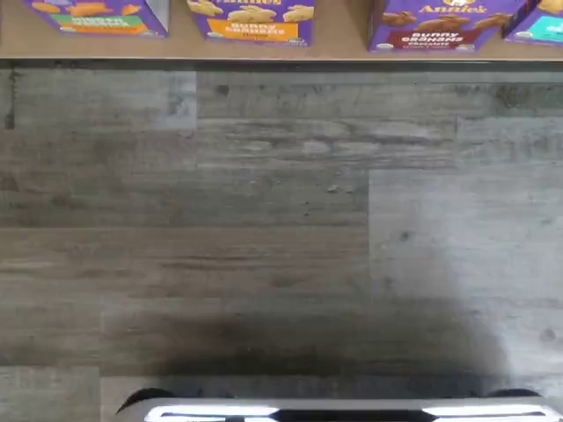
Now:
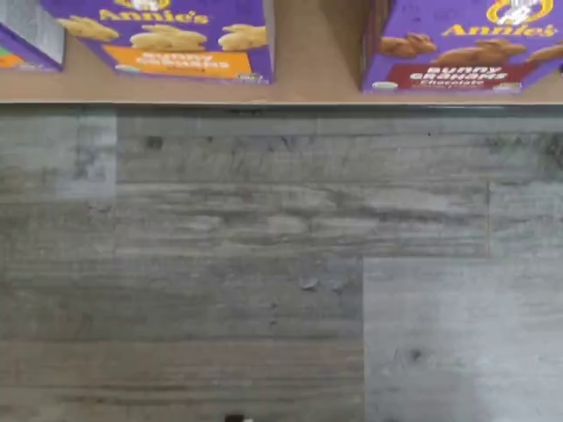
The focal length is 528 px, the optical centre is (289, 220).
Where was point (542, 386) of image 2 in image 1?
[491, 256]
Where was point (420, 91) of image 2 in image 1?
[409, 51]
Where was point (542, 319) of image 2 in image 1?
[491, 211]
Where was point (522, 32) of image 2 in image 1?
[466, 10]
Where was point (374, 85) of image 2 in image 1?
[378, 46]
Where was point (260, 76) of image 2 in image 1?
[302, 40]
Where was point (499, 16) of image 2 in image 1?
[450, 0]
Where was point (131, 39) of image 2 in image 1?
[229, 14]
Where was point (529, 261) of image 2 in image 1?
[483, 171]
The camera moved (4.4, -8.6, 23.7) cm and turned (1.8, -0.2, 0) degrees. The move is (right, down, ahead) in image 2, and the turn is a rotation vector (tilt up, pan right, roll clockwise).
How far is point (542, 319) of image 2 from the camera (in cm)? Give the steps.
In image 1: (491, 211)
Lens distortion: small
Corrected for the turn = (491, 211) rotated by (-1.8, 0.2, 0) degrees = (493, 228)
Disparity in y = 228 - 319 = -91 px
Pixels from centre = 228 - 220 = 8 px
Depth = (focal length * move down - pixels from centre * move ahead) / disparity = (528 * (-8.6) - 8 * 23.7) / (-91) = (-4540.8 - 189.6) / (-91) = -4730.4 / (-91) = 52.0 cm
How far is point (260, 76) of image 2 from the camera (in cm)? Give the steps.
In image 1: (302, 40)
Lens distortion: small
Corrected for the turn = (302, 40) rotated by (-1.8, 0.2, 0) degrees = (304, 58)
Disparity in x = 304 - 260 = 44 px
Pixels from centre = 304 - 289 = 15 px
Depth = (focal length * move right - pixels from centre * move ahead) / disparity = (528 * 4.4 - 15 * 23.7) / 44 = (2323.2 - 355.5) / 44 = 1967.7 / 44 = 44.7 cm
